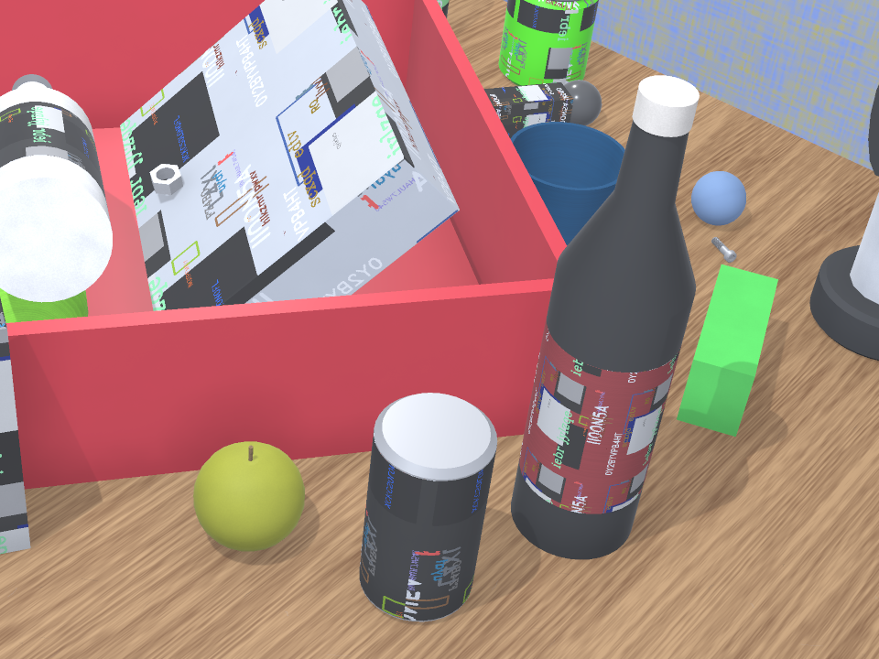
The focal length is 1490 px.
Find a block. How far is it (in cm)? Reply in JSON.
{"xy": [728, 351], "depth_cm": 97.3}
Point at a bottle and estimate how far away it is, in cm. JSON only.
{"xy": [49, 196], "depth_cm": 83.4}
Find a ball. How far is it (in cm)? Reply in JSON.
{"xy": [584, 102], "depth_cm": 124.4}
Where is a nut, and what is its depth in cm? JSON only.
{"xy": [165, 174], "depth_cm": 101.9}
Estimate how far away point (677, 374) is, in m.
1.033
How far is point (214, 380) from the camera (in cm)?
87.1
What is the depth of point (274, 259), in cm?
90.5
